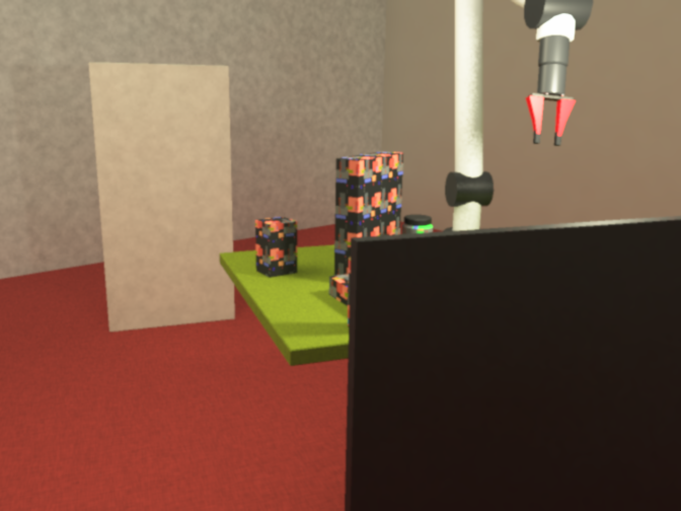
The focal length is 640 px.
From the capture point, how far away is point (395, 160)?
1.48 meters

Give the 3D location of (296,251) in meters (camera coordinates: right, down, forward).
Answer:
(-0.102, -0.008, 1.488)

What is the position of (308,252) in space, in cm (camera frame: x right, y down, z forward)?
(-8.4, -0.7, 168.6)

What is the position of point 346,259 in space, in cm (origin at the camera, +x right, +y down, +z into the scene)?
(1.2, 0.8, 140.5)

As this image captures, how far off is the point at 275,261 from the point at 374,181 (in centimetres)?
28.7

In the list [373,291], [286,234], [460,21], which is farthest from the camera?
[460,21]

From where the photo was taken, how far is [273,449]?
2.22 metres

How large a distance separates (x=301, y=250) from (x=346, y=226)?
1.122 ft

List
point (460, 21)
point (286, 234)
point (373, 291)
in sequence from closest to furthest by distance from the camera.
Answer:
point (373, 291) → point (286, 234) → point (460, 21)

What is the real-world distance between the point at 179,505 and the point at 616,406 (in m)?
1.43

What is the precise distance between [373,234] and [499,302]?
0.65 meters

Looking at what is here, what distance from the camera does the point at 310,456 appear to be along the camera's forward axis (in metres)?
2.19

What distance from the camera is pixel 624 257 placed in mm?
860

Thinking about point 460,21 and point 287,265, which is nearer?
point 287,265

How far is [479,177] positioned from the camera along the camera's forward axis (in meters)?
1.75

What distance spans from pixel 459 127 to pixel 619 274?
3.162ft

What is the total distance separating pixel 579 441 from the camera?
91.6cm

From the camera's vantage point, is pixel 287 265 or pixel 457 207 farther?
pixel 457 207

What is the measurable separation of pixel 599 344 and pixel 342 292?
543mm

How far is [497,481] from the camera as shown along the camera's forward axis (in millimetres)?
880

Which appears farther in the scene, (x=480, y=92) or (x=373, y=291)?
(x=480, y=92)

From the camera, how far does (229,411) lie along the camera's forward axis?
97.64 inches

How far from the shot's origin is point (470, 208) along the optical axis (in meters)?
1.76
